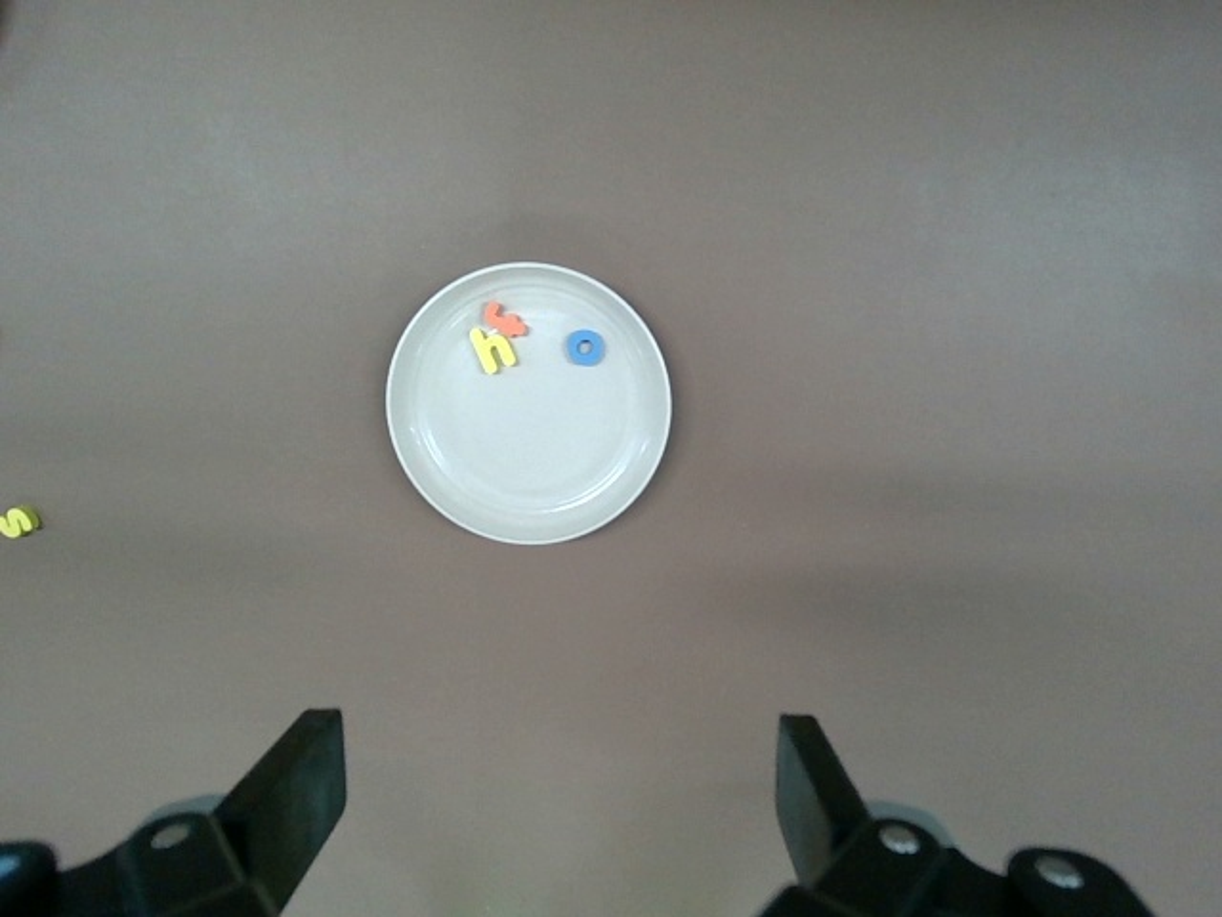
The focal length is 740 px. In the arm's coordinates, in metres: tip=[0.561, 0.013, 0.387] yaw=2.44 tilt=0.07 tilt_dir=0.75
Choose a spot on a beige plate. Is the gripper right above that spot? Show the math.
Beige plate: pixel (531, 459)
Where the gripper would land: (600, 444)
Offset right in the image ~ -0.050 m
Offset up in the image ~ -0.011 m
Image right, in the arm's axes = (cos(yaw), sin(yaw)) = (cos(2.44), sin(2.44)) = (-0.764, 0.645)
Image up, in the arm's axes = (-sin(yaw), cos(yaw)) = (-0.645, -0.764)
Move = offset right * image right + offset up * image up = -0.050 * (-0.764, 0.645) + (-0.011) * (-0.645, -0.764) = (0.045, -0.024) m
Target = tip + move = (0.561, 0.013) + (0.045, -0.024) = (0.606, -0.011) m
Distance to move = sqrt(0.045**2 + (-0.024)**2) = 0.051 m
Lined up (within 0.02 m)? 0.051 >= 0.02, so no
